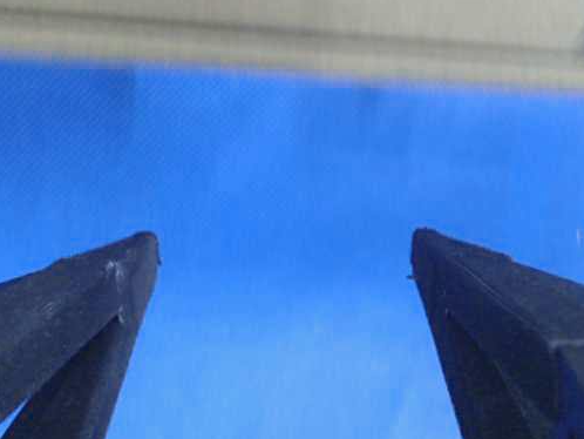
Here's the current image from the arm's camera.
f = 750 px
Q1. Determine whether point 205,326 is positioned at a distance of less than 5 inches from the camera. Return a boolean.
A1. false

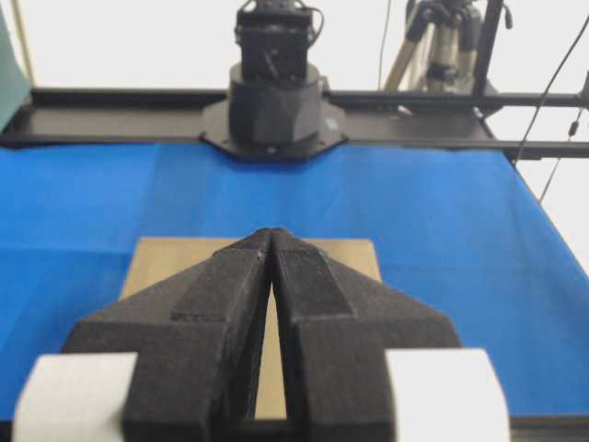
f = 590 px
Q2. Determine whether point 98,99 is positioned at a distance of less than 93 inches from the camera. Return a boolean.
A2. true

